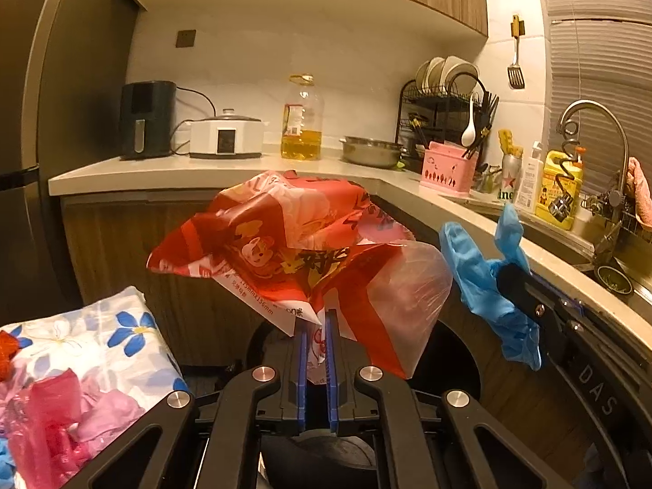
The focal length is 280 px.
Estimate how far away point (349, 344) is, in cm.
9.6
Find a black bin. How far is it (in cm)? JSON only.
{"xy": [459, 354], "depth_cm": 25.9}
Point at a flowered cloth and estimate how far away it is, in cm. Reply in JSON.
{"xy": [106, 323], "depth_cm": 32.3}
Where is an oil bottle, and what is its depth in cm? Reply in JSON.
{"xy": [301, 119], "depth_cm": 95.3}
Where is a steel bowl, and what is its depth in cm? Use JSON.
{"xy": [371, 151], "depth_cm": 105.1}
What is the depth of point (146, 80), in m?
0.895
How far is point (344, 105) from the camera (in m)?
1.172
